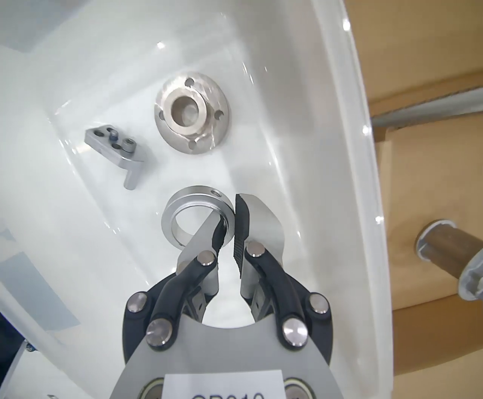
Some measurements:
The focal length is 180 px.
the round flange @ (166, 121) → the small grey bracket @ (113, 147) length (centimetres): 5
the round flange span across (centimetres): 6
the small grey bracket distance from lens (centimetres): 14
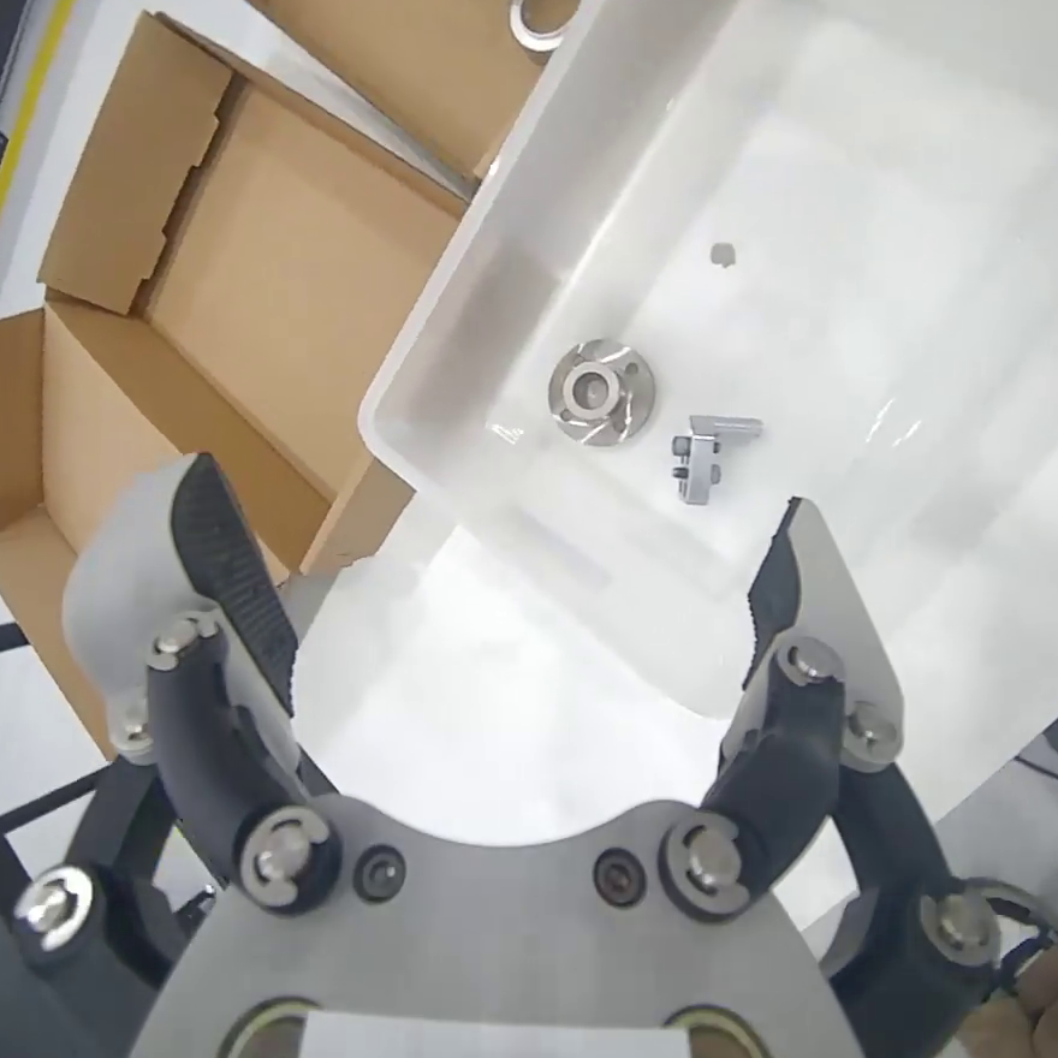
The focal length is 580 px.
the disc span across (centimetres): 5
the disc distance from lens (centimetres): 29
